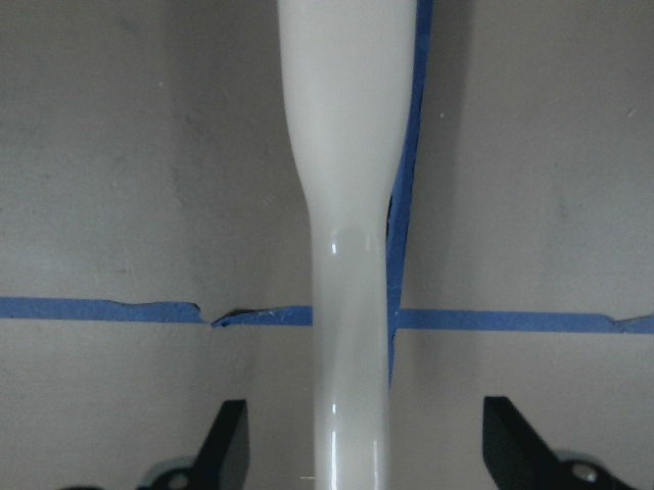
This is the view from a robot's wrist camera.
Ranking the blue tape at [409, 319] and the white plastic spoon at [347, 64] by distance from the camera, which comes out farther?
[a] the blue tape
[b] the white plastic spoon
a

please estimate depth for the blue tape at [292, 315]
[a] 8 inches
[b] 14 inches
a

